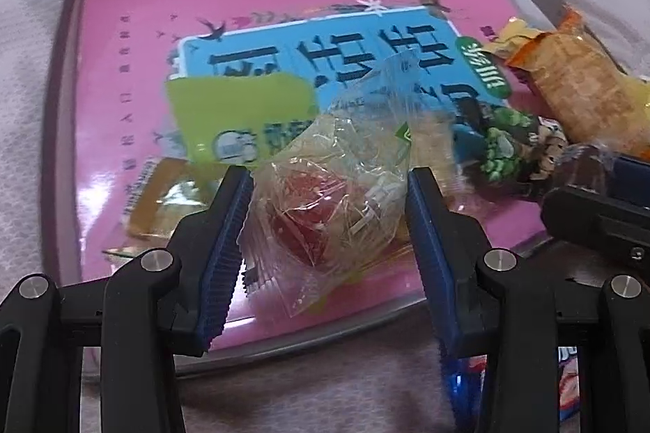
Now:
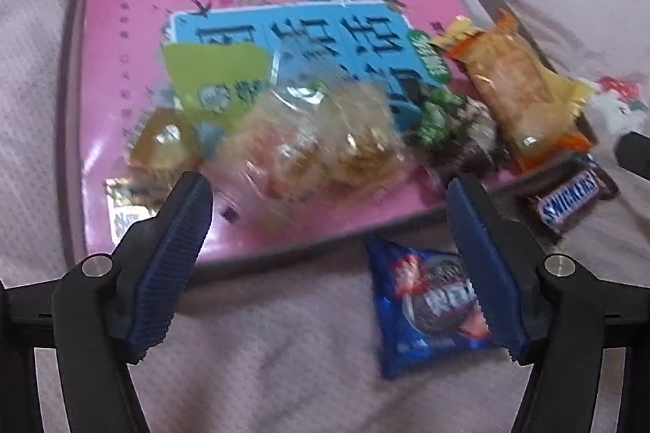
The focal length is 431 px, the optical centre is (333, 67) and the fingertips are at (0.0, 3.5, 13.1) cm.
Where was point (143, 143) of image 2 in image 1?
[146, 206]
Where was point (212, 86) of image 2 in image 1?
[231, 133]
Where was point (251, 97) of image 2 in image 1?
[283, 141]
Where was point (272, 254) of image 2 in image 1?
[315, 333]
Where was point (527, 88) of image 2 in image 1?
[603, 95]
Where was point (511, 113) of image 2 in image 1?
[586, 126]
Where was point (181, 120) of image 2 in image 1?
[193, 175]
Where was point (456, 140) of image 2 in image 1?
[530, 172]
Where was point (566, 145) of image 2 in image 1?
out of view
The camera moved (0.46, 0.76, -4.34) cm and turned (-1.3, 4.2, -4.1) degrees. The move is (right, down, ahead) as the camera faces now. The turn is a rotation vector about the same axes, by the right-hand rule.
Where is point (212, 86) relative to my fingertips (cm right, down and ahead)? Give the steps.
In image 1: (231, 133)
Lens distortion: small
Corrected for the turn = (231, 133) rotated by (1.3, -4.2, 4.1) degrees = (193, 116)
Shift in y = 116 − 86 = 30 px
Pixels from centre = 116 − 67 = 49 px
Depth = (focal length × move down − pixels from centre × move ahead) / shift = (431 × 0.76 − 49 × (-4.34)) / 30 = (327.56 − (-212.66)) / 30 = 540.22 / 30 = 18.0 cm
Right of the camera = (x − centre x) × depth / focal length = (212 − 333) × 18.0 / 431 = -5.1 cm
Down from the camera = (y − centre y) × depth / focal length = (86 − 67) × 18.0 / 431 = 0.8 cm
Offset = (right, down, depth) − fingertips = (-5.1, 0.8, 18.0) − (0.0, 3.5, 13.1) = (-5.1, -2.7, 4.9) cm
Between the fingers? no
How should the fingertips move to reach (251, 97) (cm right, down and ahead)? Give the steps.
In image 1: (283, 141)
Lens distortion: small
Corrected for the turn = (283, 141) rotated by (1.3, -4.2, 4.1) degrees = (246, 127)
Shift in y = 127 − 97 = 30 px
Pixels from centre = 127 − 67 = 60 px
Depth = (focal length × move down − pixels from centre × move ahead) / shift = (431 × 0.76 − 60 × (-4.34)) / 30 = (327.56 − (-260.4)) / 30 = 587.96 / 30 = 19.6 cm
Right of the camera = (x − centre x) × depth / focal length = (251 − 333) × 19.6 / 431 = -3.7 cm
Down from the camera = (y − centre y) × depth / focal length = (97 − 67) × 19.6 / 431 = 1.4 cm
Offset = (right, down, depth) − fingertips = (-3.7, 1.4, 19.6) − (0.0, 3.5, 13.1) = (-3.7, -2.1, 6.5) cm
Between the fingers? no
